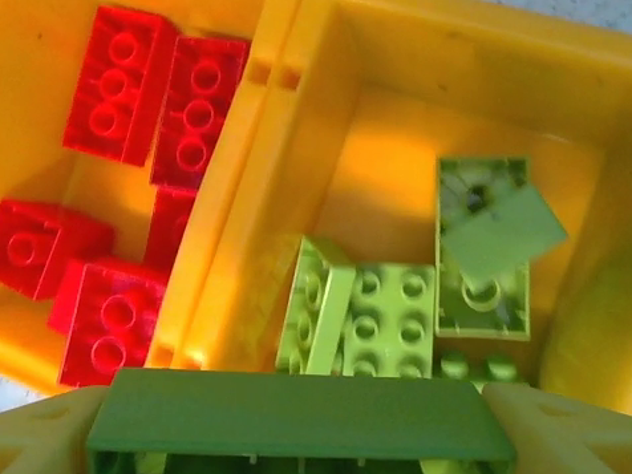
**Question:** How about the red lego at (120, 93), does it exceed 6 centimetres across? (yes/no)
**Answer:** no

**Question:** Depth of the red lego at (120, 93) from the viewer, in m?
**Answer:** 0.221 metres

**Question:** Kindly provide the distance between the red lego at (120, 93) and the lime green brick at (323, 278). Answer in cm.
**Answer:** 11.9 centimetres

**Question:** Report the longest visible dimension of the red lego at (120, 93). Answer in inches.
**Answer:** 2.5 inches

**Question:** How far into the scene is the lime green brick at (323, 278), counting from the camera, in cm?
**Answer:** 18.2 centimetres

